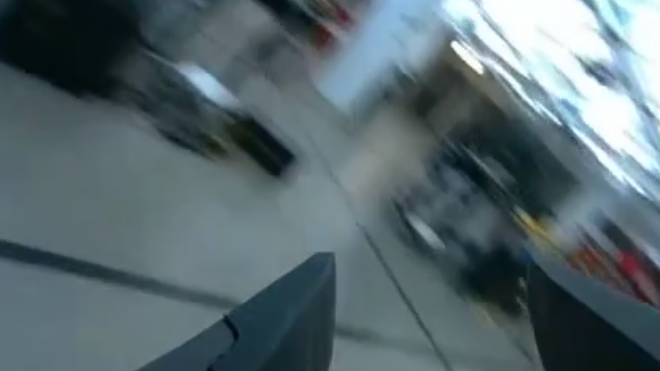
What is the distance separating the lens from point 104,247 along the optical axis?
183.3cm

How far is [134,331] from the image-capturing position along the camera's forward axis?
1.629 metres

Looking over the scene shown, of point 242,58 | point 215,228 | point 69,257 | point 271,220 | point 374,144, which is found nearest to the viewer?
point 69,257

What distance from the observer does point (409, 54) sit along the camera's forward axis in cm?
391.3

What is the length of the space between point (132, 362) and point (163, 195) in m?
0.847

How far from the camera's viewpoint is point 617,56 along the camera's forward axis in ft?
11.746

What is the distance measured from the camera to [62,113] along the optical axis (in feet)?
7.252

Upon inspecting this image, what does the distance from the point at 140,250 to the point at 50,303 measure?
1.415 feet

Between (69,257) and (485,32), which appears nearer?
(69,257)

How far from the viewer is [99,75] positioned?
2449 millimetres

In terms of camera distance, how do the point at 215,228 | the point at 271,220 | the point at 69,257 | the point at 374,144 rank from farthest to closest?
the point at 374,144, the point at 271,220, the point at 215,228, the point at 69,257

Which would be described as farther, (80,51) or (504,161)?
(504,161)

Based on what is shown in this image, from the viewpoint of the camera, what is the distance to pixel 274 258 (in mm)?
2418

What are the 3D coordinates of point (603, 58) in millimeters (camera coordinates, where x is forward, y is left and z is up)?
(3649, -2054, 958)

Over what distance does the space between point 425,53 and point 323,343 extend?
159.24 inches

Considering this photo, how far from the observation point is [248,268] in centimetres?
224.3

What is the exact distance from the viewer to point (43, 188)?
6.066ft

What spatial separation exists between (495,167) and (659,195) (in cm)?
118.6

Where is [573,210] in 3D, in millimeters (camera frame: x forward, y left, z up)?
(3630, -1803, -187)

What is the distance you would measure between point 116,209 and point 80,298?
0.477 m

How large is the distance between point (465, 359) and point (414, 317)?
35.8cm

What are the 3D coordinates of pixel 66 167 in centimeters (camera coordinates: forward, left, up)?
(200.1, 96.1, 6.5)

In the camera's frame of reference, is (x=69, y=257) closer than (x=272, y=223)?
Yes
